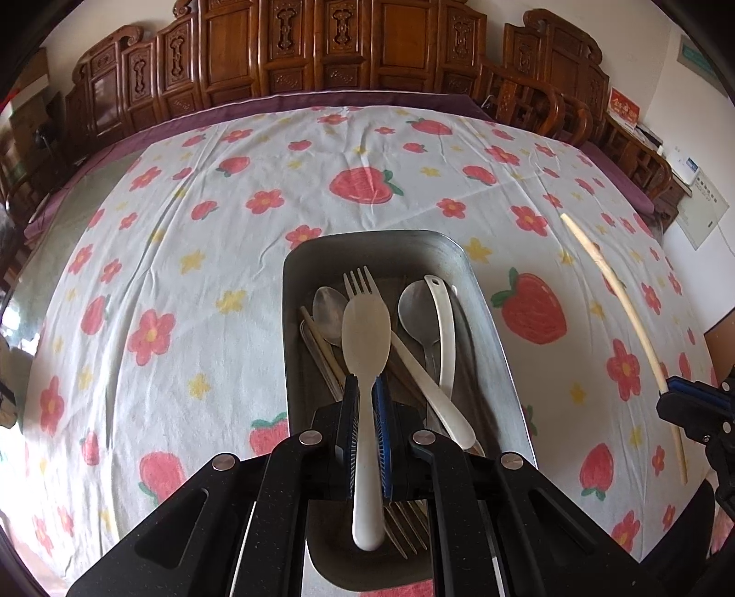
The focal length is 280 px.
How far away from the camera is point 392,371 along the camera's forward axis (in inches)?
7.35

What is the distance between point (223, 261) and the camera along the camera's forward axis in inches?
9.43

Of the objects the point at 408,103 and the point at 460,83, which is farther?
the point at 460,83

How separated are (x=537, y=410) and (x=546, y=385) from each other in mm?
24

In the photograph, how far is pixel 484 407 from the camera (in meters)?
0.17

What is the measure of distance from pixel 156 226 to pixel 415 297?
316 mm

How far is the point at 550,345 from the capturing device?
0.21 metres

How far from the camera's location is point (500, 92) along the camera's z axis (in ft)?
2.31

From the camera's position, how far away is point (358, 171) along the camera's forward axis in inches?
12.63

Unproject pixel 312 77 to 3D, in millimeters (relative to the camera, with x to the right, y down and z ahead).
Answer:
(-217, -928, 814)

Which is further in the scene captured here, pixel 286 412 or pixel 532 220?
pixel 532 220

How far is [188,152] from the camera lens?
1.199ft

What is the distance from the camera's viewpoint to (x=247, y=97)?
82.7cm

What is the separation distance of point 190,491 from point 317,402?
130mm

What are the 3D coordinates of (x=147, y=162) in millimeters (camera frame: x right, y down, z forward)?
(-422, -289, 362)

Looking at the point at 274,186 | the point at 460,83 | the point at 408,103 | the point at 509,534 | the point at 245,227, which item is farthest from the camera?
the point at 460,83

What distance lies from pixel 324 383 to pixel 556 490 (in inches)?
6.25
